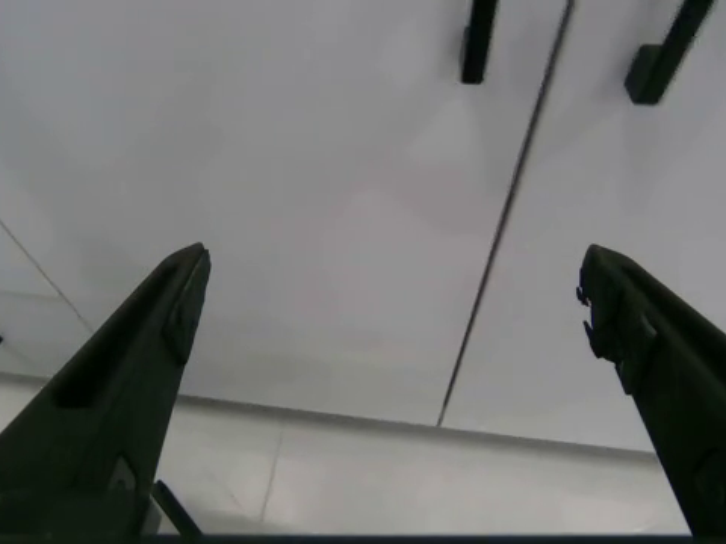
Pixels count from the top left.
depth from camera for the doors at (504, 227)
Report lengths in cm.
Estimated at 32.8 cm.
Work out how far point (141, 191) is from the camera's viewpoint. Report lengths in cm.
About 33.7 cm.
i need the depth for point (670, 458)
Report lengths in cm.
Somewhere near 8.7 cm.
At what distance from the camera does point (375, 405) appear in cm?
Roughly 56.3 cm.
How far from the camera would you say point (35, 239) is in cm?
About 40.1 cm from the camera.
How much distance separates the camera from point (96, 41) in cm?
The depth is 25.2 cm.
